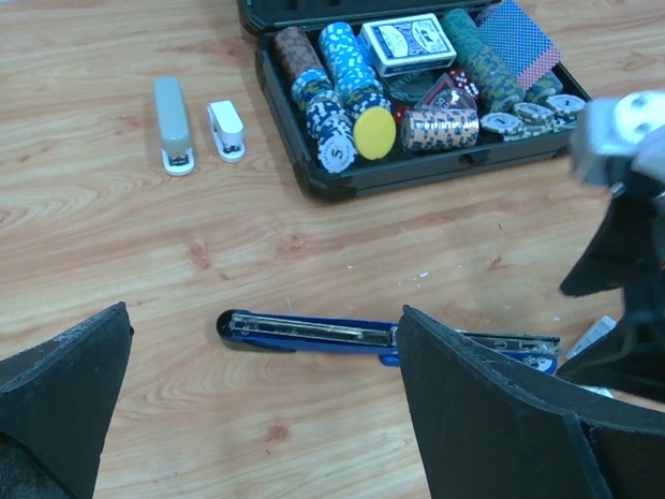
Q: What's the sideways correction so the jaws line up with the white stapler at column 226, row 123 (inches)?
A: Left by 1.6 inches.
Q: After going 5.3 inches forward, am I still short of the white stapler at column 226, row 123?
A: Yes.
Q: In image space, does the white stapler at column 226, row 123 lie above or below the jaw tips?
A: Above.
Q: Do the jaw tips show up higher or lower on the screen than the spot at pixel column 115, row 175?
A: Lower.
